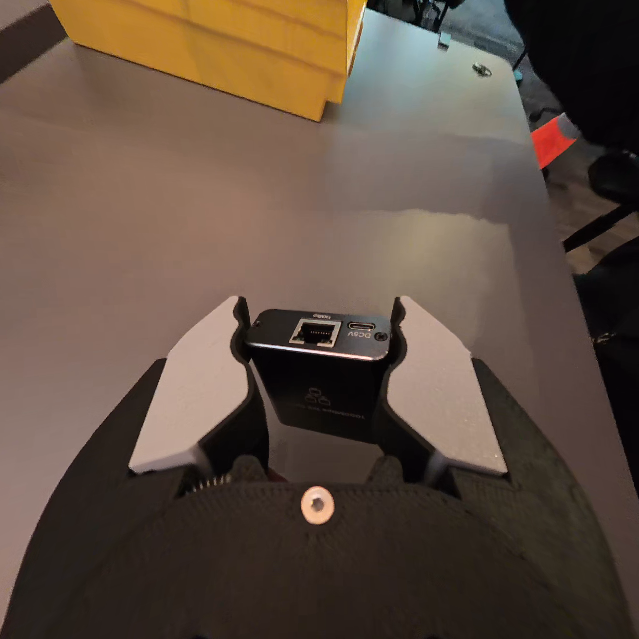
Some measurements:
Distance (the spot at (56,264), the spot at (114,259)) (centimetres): 3
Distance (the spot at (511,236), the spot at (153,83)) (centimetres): 41
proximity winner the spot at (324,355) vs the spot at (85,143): spot at (324,355)
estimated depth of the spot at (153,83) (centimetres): 28
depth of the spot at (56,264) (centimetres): 18
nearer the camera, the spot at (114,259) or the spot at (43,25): spot at (114,259)
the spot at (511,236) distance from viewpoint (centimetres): 29
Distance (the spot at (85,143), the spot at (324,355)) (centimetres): 29
